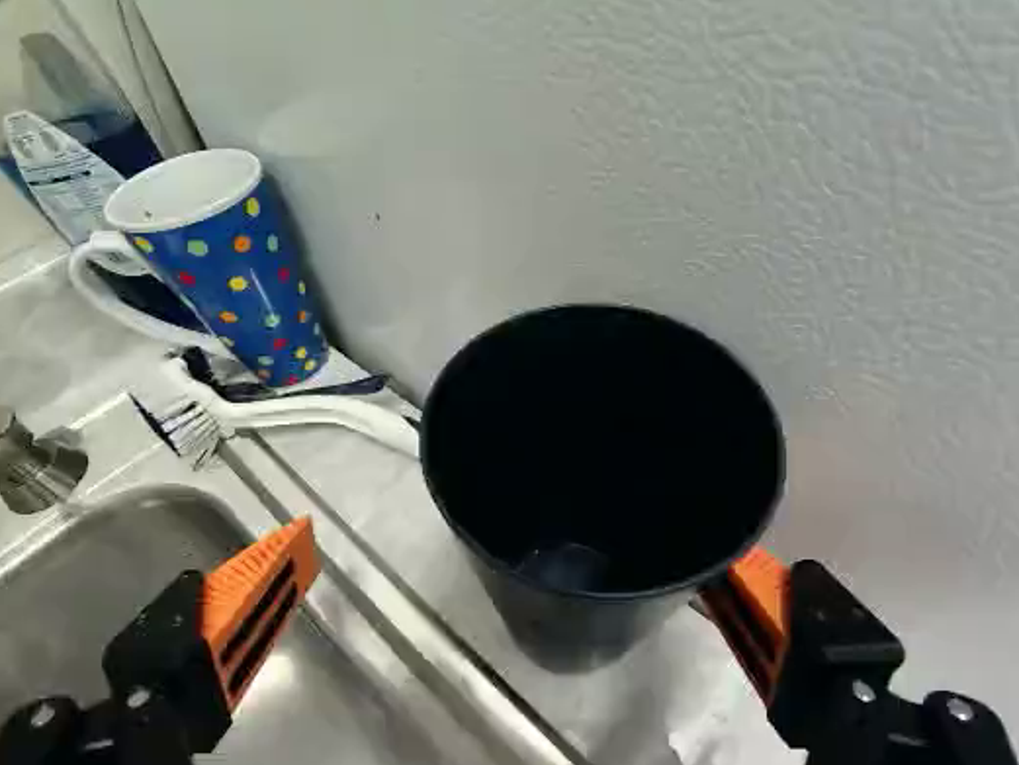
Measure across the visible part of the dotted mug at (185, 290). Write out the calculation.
True size ≈ 12.8 cm
Opposite edges: (119, 320), (294, 243)
Size in the image = sqrt((294 - 119)^2 + (320 - 243)^2) = 191 px
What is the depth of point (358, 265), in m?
0.281
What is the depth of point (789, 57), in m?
0.087
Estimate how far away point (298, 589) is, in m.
0.170
